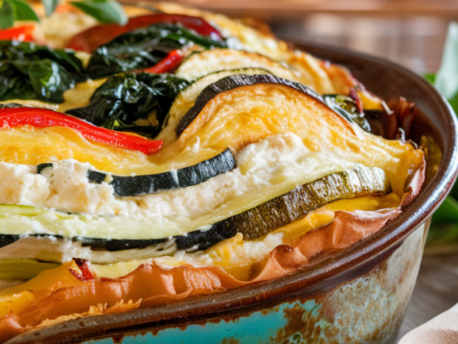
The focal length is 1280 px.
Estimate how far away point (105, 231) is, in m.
0.28
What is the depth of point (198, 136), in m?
0.30
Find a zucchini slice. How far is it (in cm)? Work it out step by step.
Location: (164, 176)
Opposite edges: (38, 171), (234, 169)
Apparent size = √((234 - 38)² + (171 - 169)²) = 196 px
Real size ≈ 4.4 cm
Depth = focal length × real size / apparent size = 1280 × 4.4 / 196 = 28.7 cm
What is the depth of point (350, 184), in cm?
29.1
